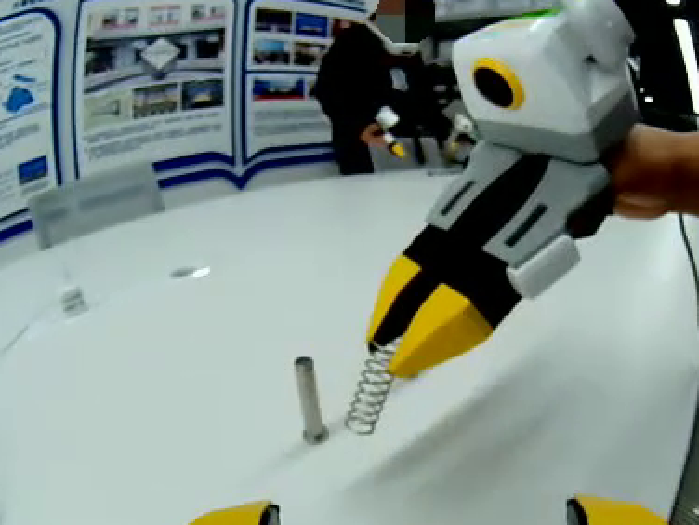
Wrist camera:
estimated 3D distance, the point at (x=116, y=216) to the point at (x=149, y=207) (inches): 4.8
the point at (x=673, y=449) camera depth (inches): 7.1
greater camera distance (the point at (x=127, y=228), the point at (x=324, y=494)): point at (x=127, y=228)
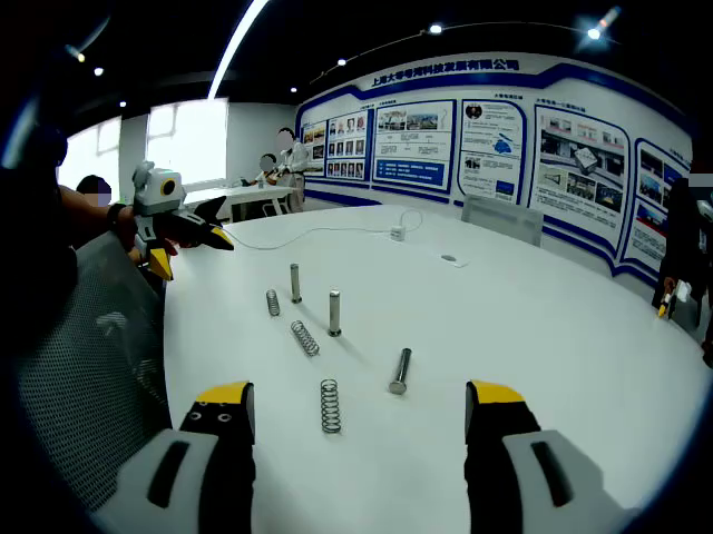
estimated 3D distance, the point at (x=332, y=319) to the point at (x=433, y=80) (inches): 111.1
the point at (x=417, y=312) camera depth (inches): 13.2
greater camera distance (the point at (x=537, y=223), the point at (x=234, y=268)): point at (x=537, y=223)
